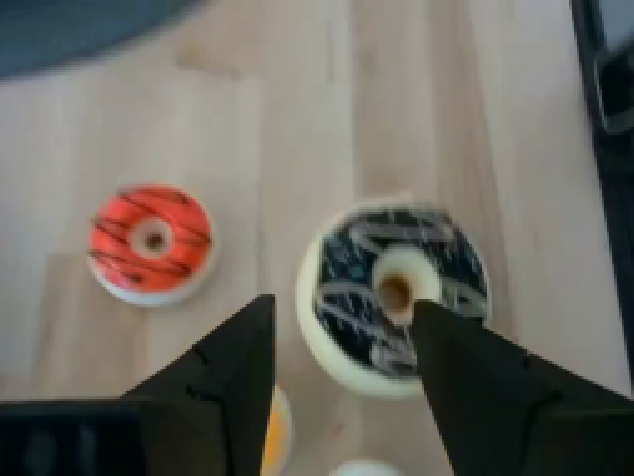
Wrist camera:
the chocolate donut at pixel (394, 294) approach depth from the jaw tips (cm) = 6
